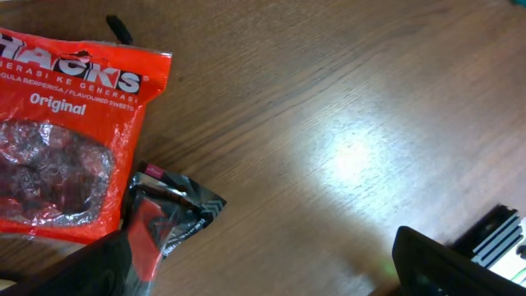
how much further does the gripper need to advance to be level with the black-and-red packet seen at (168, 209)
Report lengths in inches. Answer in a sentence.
Measured along the approach axis, the fingertips are short of the black-and-red packet seen at (168, 209) by 4.5 inches.
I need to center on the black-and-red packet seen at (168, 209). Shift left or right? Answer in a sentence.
Aligning the TCP with the black-and-red packet seen at (168, 209) requires a shift to the left.
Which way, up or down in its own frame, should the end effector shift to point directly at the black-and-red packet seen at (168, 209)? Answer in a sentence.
To aim directly at the black-and-red packet seen at (168, 209), the end effector must shift, in its own frame, down.
